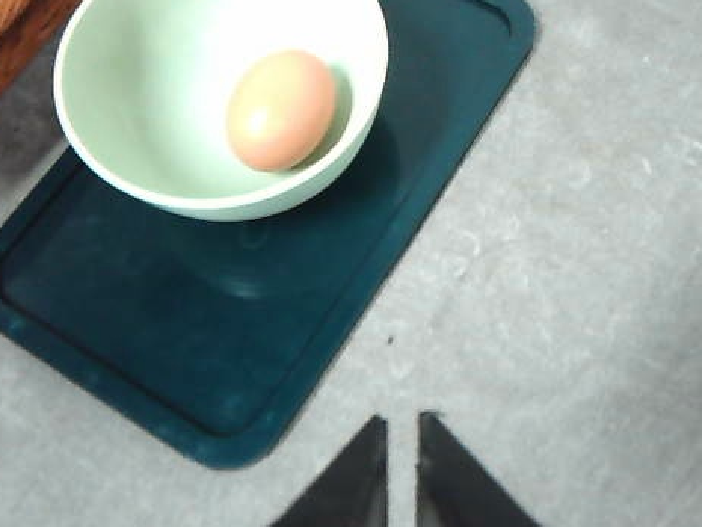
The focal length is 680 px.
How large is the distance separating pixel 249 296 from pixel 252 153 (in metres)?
0.06

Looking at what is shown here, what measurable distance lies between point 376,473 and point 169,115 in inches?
10.37

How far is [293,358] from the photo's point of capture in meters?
0.30

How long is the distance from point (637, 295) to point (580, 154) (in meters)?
0.07

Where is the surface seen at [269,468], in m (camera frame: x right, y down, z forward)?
(-0.034, 0.085, 0.285)

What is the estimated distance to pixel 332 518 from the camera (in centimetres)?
8.7

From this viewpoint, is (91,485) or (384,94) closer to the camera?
(91,485)

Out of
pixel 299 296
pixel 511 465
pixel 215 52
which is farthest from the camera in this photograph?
pixel 215 52

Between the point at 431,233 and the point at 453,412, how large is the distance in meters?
0.08

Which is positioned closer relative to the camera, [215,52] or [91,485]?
[91,485]

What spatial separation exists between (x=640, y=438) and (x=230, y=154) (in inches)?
8.66

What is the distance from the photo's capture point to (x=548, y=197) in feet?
1.02

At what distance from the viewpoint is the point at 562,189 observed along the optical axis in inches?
12.27

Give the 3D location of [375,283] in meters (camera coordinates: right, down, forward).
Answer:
(0.011, 0.009, 0.302)

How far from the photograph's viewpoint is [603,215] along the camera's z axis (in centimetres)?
30.5

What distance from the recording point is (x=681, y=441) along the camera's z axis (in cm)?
27.0

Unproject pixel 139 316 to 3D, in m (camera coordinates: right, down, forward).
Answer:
(-0.093, 0.023, 0.310)

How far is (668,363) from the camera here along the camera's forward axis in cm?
28.1

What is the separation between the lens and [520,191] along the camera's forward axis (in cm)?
31.4

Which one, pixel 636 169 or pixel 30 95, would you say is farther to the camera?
pixel 30 95

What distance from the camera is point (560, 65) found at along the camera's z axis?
13.12 inches

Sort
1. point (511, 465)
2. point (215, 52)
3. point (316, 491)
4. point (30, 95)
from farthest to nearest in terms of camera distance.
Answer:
point (30, 95) → point (215, 52) → point (511, 465) → point (316, 491)

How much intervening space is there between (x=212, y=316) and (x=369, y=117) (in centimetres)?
11.3
